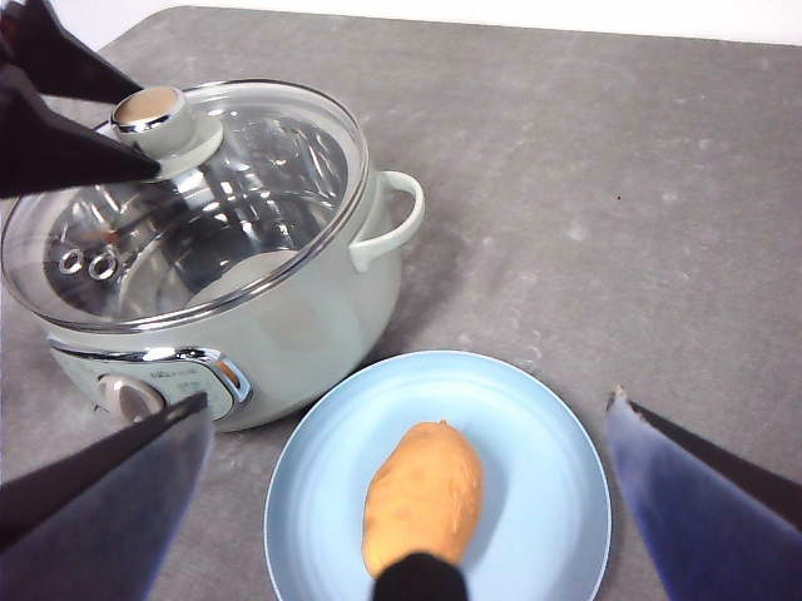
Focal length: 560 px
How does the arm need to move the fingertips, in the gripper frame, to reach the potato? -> 0.3 in to the right, 5.1 in down, 4.9 in forward.
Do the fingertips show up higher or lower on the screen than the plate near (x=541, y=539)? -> Higher.
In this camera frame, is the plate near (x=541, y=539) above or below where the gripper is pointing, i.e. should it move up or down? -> Down.
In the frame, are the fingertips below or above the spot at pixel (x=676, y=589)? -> Above.
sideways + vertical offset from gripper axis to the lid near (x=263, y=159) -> 4.4 in to the left, 0.6 in up.
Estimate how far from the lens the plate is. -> Approx. 12.8 in.
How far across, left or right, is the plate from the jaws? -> 3.0 in to the right.
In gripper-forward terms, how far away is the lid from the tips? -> Approx. 13.1 in.
